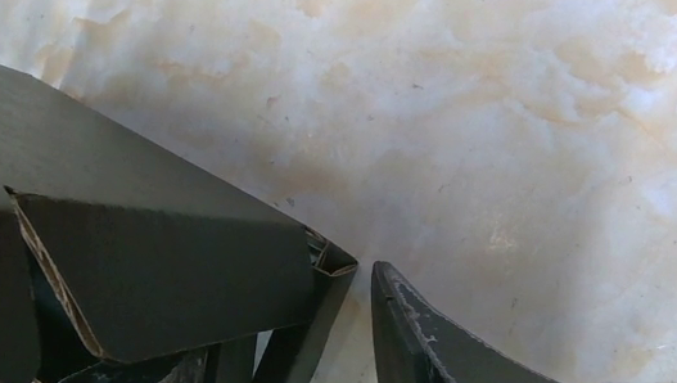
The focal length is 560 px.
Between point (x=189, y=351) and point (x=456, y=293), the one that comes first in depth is point (x=189, y=351).
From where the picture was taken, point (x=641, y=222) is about 12.8cm away.
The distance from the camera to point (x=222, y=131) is 17.8cm.
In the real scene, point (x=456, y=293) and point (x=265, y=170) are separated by 6.8cm, point to point.
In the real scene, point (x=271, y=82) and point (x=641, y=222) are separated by 10.8cm, point to point.
